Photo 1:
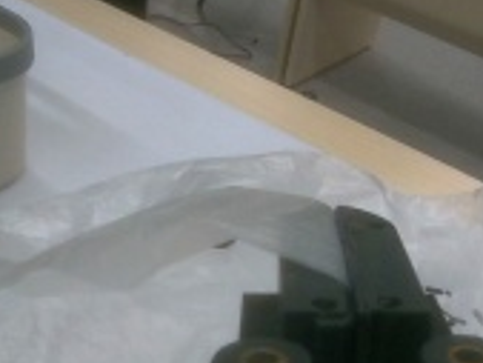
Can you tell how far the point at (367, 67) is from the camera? 221.0 cm
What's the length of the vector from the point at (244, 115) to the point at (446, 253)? 22.0 cm
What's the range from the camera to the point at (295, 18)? 180.7 cm
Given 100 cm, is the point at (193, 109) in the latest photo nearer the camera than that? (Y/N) Y
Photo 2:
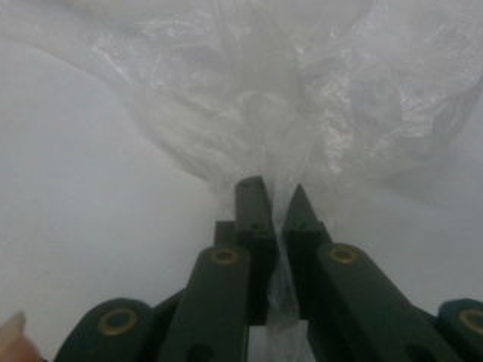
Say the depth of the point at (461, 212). 13.0 cm
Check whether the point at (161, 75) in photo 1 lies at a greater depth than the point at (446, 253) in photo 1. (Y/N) Y
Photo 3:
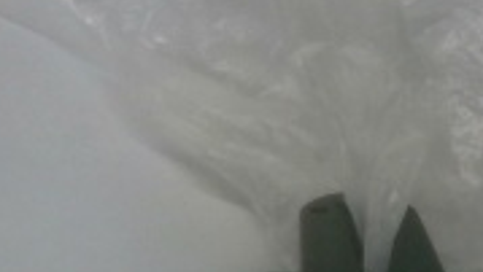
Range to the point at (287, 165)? 12.2 cm
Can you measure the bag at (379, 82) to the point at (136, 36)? 6.0 cm
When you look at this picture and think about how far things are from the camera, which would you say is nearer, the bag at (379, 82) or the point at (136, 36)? the bag at (379, 82)
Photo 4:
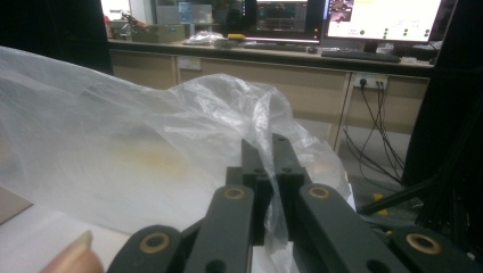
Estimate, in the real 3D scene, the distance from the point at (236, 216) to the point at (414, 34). 183.3 cm
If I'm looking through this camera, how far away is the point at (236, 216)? 6.2 cm
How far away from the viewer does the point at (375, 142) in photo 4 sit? 177.8 cm
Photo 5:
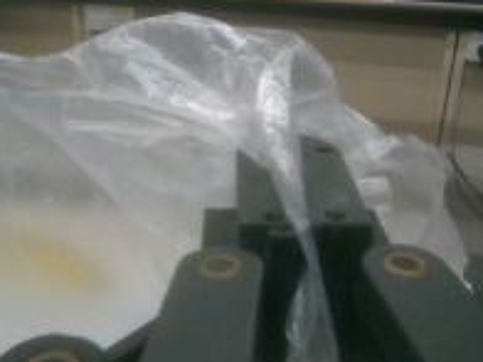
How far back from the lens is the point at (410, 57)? 156.4 cm
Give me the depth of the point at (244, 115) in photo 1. 48.9 cm
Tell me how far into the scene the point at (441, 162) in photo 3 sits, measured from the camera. 11.4 cm
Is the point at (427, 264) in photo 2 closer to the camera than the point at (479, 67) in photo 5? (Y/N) Y
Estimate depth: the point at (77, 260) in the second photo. 13.2 cm
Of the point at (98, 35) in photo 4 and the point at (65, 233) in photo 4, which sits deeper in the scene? the point at (98, 35) in photo 4
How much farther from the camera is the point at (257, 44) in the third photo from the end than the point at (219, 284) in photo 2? 7.8 cm
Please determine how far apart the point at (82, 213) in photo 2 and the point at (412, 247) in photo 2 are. 13.4 cm
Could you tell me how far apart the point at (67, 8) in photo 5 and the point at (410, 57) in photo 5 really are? 110.2 cm
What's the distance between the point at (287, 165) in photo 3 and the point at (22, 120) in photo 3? 7.3 cm
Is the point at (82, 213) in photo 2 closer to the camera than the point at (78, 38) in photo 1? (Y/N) Y
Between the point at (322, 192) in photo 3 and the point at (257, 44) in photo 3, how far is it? 4.1 cm
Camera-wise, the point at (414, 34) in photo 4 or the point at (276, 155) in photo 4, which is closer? the point at (276, 155) in photo 4
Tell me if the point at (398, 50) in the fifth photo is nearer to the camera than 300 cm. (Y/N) Y
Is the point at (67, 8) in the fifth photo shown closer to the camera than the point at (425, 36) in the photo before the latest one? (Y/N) N
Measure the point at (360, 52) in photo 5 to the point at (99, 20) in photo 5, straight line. 83.9 cm
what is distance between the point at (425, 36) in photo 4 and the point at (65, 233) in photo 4 184.7 cm
